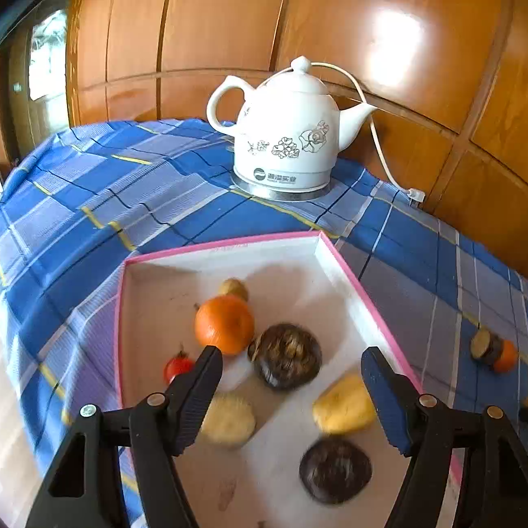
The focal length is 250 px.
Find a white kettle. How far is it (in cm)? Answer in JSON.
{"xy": [291, 130], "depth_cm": 25.4}
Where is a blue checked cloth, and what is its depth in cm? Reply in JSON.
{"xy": [104, 193], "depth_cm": 25.9}
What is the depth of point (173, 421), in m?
0.062
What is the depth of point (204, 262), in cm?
21.1
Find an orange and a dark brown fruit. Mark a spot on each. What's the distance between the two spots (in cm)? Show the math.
Orange: at (223, 323), depth ≈ 15.1 cm
Dark brown fruit: at (284, 356), depth ≈ 15.4 cm
Difference across the image ≈ 4.4 cm
Depth difference = 15.4 − 15.1 = 0.3 cm
Total distance = √(difference across the image² + depth difference²) = √(4.4² + 0.3²) = 4.4 cm
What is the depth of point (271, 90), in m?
0.241
